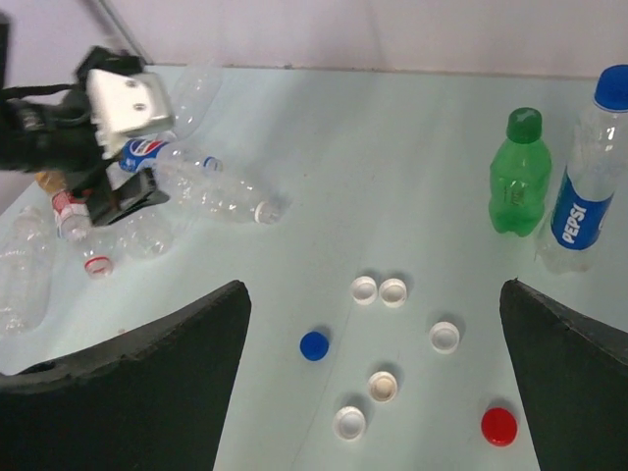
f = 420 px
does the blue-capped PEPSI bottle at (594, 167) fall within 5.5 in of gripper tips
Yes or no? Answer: No
